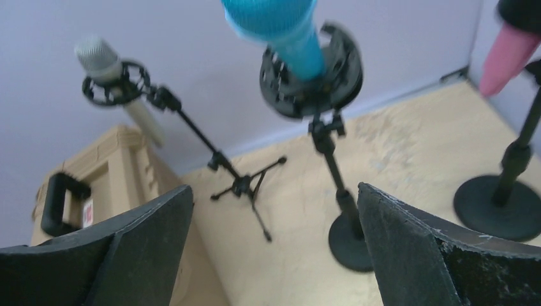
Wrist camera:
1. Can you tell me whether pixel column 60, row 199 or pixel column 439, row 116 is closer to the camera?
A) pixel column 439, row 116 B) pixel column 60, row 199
B)
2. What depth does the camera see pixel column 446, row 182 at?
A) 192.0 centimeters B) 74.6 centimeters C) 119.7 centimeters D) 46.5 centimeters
D)
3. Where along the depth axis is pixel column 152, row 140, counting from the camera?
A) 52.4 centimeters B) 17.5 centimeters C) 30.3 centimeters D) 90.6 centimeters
A)
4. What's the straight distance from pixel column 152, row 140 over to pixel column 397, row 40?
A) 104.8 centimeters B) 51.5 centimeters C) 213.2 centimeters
B)
